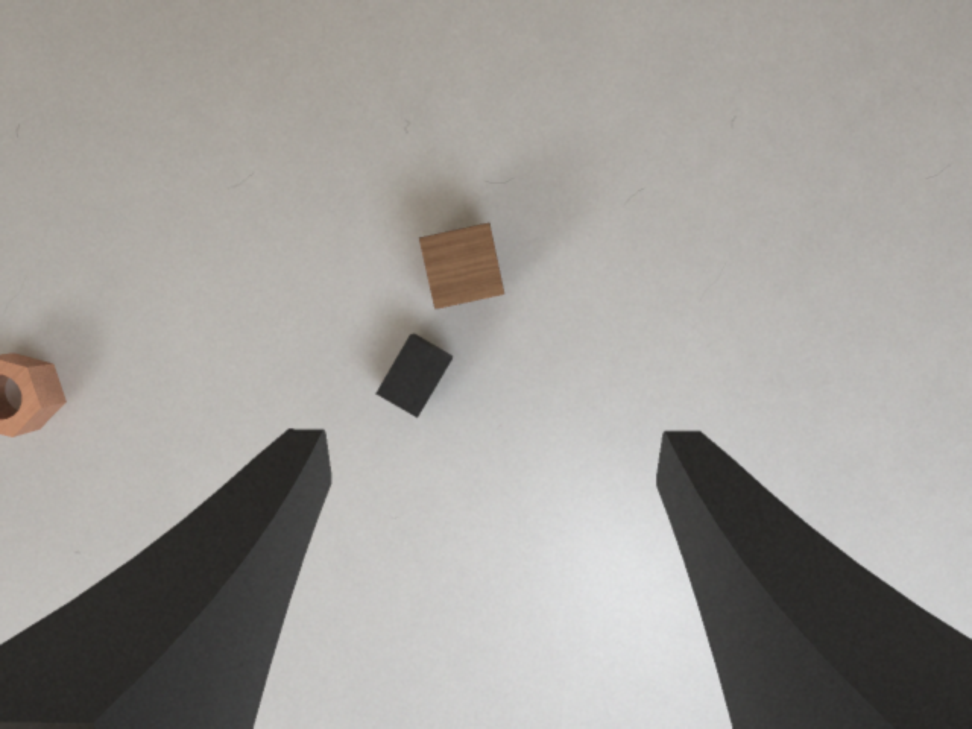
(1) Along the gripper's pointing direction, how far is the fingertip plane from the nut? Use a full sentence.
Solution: The gripper's remaining advance to be level with the nut is 0.120 m.
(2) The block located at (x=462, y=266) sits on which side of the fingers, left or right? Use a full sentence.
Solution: The lateral correction needed for the block located at (x=462, y=266) is to the left.
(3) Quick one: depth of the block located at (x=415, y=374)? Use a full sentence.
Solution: The camera is separated from the block located at (x=415, y=374) by 0.261 m.
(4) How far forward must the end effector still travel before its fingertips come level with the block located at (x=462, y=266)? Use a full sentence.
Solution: The remaining forward travel before the fingers are even with the block located at (x=462, y=266) is 0.133 m.
